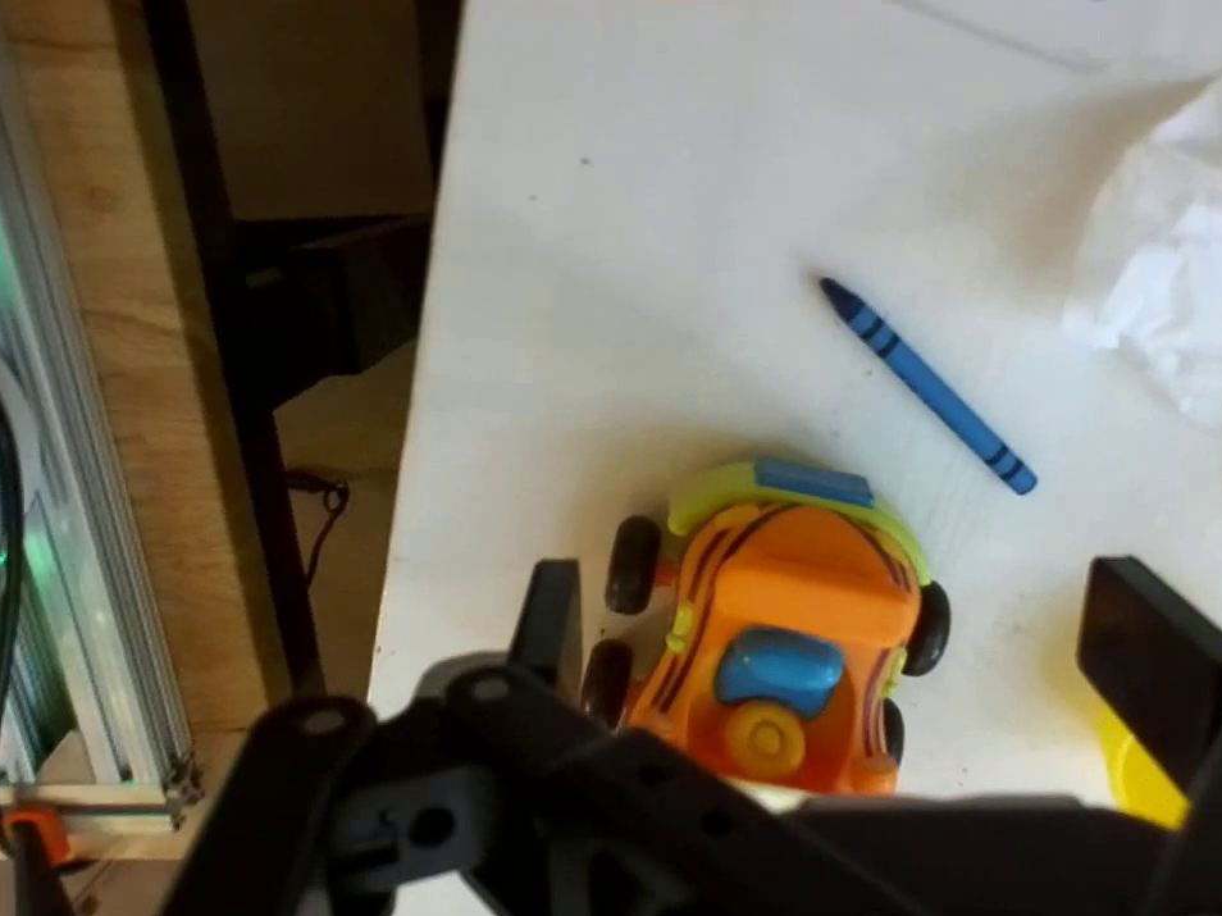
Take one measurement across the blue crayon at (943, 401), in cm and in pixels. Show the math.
Real span: about 8.7 cm
Edges: (821, 279), (1032, 490)
Span in pixels = sqrt((1032 - 821)^2 + (490 - 279)^2) = 298 px
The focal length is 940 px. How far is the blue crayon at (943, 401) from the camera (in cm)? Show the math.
Depth = focal length * real span / span in pixels = 940 * 8.7 / 298 = 27.4 cm
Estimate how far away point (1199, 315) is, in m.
0.25
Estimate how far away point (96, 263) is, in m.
0.45
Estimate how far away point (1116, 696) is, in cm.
15.0
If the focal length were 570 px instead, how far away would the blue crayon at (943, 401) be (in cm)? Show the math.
Depth = focal length * real span / span in pixels = 570 * 8.7 / 298 = 16.6 cm
